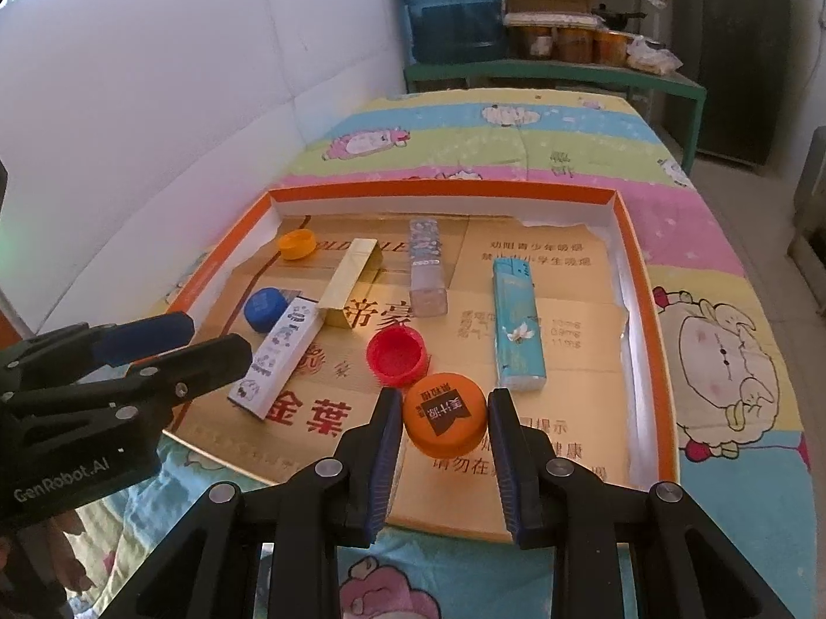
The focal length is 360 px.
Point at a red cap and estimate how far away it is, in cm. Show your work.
Location: (397, 357)
Endpoints: (371, 369), (423, 343)
Size in the image = √((423 − 371)² + (369 − 343)²) = 58 px
Physical size ≈ 3.0 cm
Depth = focal length × physical size / size in the image = 360 × 3.0 / 58 = 18.6 cm
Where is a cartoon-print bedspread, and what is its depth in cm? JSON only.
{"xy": [430, 600], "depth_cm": 11.0}
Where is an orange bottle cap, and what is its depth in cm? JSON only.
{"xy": [442, 410], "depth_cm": 11.7}
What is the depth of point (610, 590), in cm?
4.0
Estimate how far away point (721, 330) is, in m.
0.181
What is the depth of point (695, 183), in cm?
131.8
